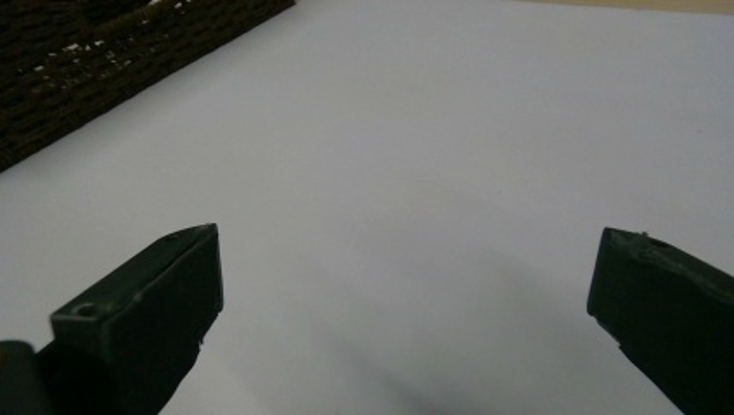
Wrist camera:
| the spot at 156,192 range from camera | 10.3 inches |
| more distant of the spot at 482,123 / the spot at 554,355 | the spot at 482,123 |
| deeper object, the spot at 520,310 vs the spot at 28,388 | the spot at 520,310 |
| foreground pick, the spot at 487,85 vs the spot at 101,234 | the spot at 101,234 |
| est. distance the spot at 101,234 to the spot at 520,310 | 9.9 inches |
